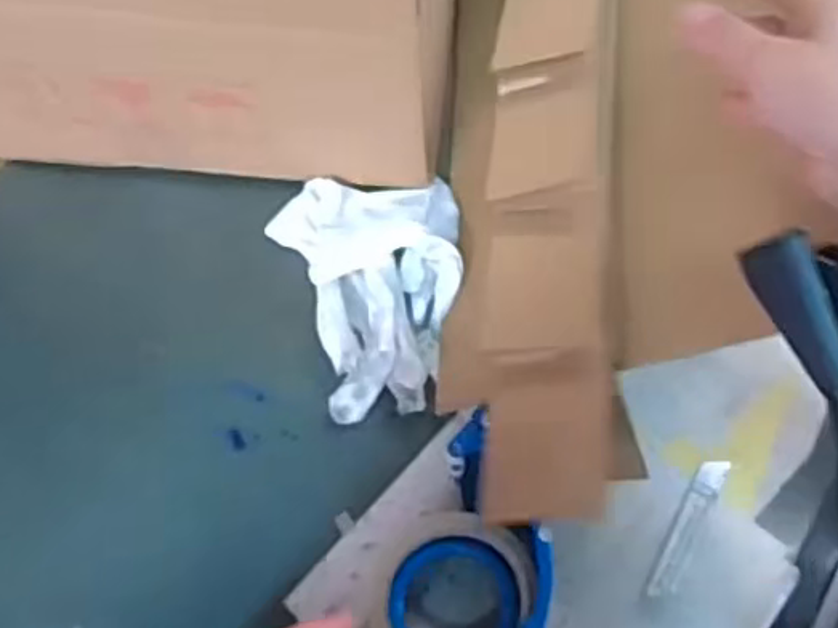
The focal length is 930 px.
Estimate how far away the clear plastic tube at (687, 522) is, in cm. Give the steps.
Endpoints: (719, 460), (650, 600)
Real size ≈ 10.1 cm
Size in the image = √((719 − 650)² + (600 − 460)²) = 156 px
Depth = focal length × real size / size in the image = 930 × 10.1 / 156 = 60.2 cm
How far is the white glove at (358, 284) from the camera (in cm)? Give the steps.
Endpoints: (347, 184), (347, 427)
Real size ≈ 16.6 cm
Size in the image = 427 − 184 = 243 px
Depth = focal length × real size / size in the image = 930 × 16.6 / 243 = 63.5 cm
